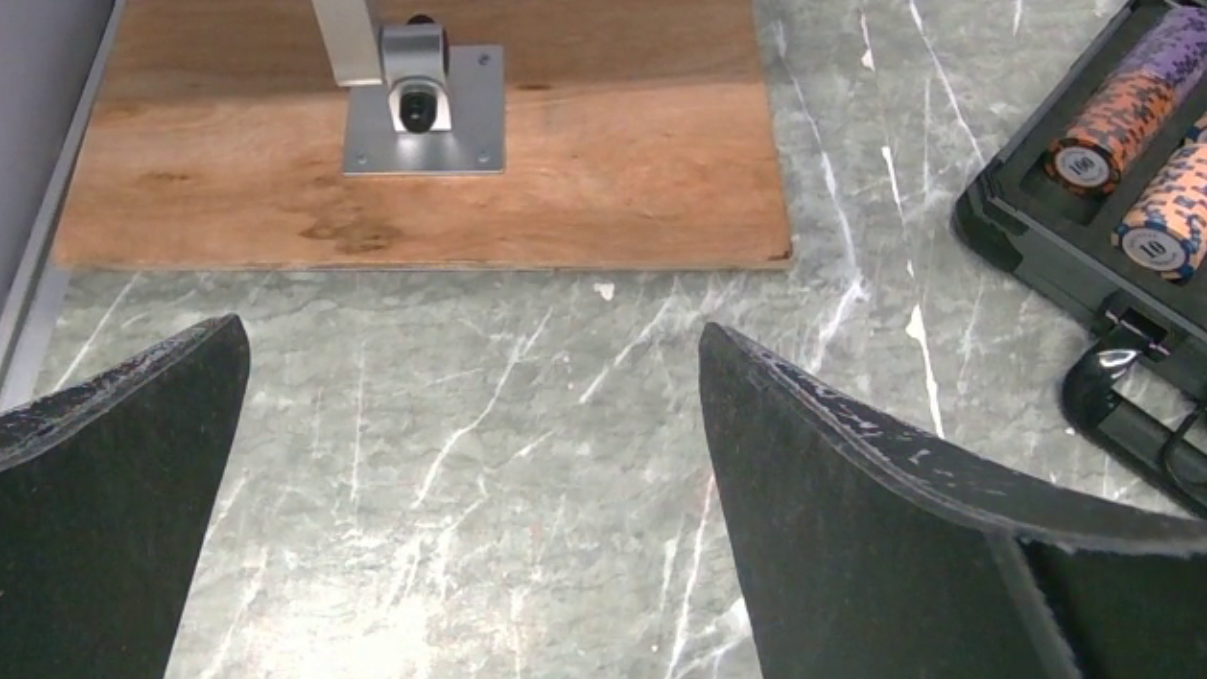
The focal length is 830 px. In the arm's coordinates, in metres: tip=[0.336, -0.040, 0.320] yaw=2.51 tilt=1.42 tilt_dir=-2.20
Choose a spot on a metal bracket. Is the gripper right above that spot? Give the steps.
Metal bracket: at (423, 85)
Spot straight below the gripper: (492, 591)
Offset right in the picture ≈ -0.044 m
Offset up in the picture ≈ 0.262 m
Picture right, in the arm's axes = (cos(yaw), sin(yaw)) = (cos(2.51), sin(2.51)) = (-0.807, 0.590)
Picture up, in the arm's axes = (-sin(yaw), cos(yaw)) = (-0.590, -0.807)
Move = offset right * picture right + offset up * picture up = -0.044 * (-0.807, 0.590) + 0.262 * (-0.590, -0.807) = (-0.119, -0.237) m
Goal = tip + move = (0.336, -0.040) + (-0.119, -0.237) = (0.217, -0.277) m
Distance to move = sqrt((-0.119)^2 + (-0.237)^2) = 0.265 m
Lined up (within 0.02 m)? 0.265 >= 0.02, so no
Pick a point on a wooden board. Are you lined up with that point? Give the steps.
Wooden board: at (638, 188)
Spot straight below the gripper: (492, 591)
Offset right in the picture ≈ 0.084 m
Offset up in the picture ≈ 0.225 m
Picture right, in the arm's axes = (cos(yaw), sin(yaw)) = (cos(2.51), sin(2.51)) = (-0.807, 0.590)
Picture up, in the arm's axes = (-sin(yaw), cos(yaw)) = (-0.590, -0.807)
Move = offset right * picture right + offset up * picture up = 0.084 * (-0.807, 0.590) + 0.225 * (-0.590, -0.807) = (-0.201, -0.132) m
Goal = tip + move = (0.336, -0.040) + (-0.201, -0.132) = (0.135, -0.172) m
Distance to move = sqrt((-0.201)^2 + (-0.132)^2) = 0.240 m
Lined up (within 0.02 m)? 0.240 >= 0.02, so no
